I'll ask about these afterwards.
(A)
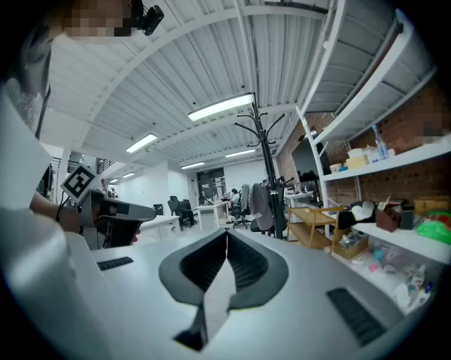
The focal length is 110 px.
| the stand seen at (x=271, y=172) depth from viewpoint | 2.2 feet. |
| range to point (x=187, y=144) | 11.2 feet. |
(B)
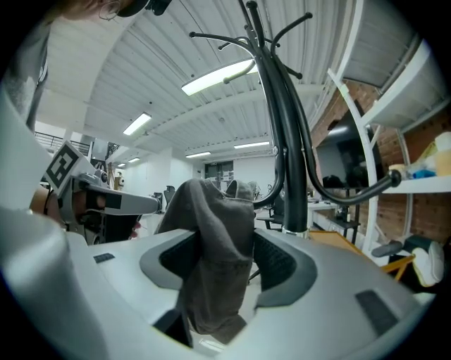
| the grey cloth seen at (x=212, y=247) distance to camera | 0.3 feet. |
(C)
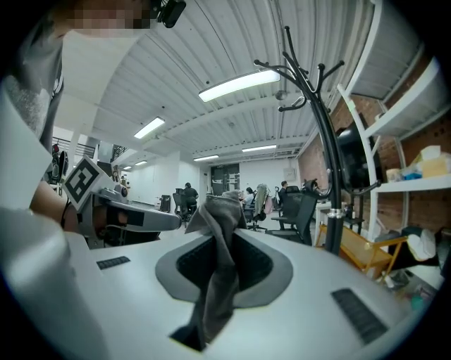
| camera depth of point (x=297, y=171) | 12.8 feet. |
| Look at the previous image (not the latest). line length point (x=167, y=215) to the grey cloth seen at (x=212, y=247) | 0.2 feet. |
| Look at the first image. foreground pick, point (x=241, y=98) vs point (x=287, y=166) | Point (x=241, y=98). |
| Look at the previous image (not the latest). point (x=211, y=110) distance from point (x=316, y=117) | 7.1 feet. |
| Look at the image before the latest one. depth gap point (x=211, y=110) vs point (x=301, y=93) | 2.1 feet. |
